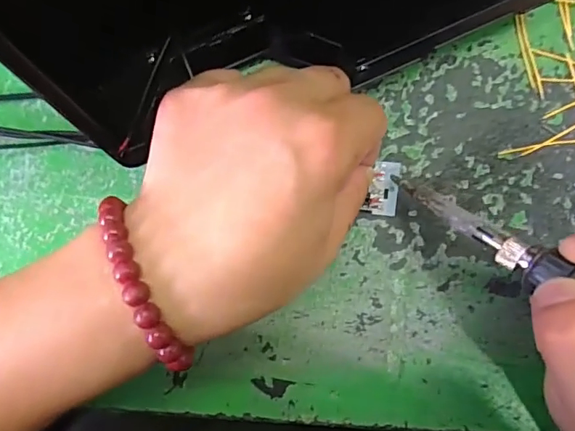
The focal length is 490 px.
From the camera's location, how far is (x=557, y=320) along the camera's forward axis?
6.09 inches

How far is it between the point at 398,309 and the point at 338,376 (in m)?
0.04

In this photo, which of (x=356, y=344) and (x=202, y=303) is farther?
(x=356, y=344)

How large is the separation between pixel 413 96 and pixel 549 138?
6.6 centimetres

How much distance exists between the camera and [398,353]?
233mm

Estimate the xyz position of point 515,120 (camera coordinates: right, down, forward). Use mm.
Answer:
(106, -44, 227)

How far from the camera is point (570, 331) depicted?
15.0 centimetres

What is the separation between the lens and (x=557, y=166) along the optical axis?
229mm

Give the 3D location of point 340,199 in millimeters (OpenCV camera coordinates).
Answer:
(20, -6, 187)

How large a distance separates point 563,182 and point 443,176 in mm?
56

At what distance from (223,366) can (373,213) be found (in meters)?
0.10

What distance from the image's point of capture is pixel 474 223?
0.19 m

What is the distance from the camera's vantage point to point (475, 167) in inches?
9.00

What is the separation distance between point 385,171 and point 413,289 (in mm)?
58

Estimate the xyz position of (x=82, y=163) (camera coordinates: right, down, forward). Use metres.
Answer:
(-0.095, -0.024, 0.225)

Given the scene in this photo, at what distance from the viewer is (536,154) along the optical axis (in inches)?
8.99

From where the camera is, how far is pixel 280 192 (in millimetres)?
152

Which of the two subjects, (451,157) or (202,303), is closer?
(202,303)

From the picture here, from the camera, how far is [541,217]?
0.23m

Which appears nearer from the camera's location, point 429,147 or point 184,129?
point 184,129

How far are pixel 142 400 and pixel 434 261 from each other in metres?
0.15
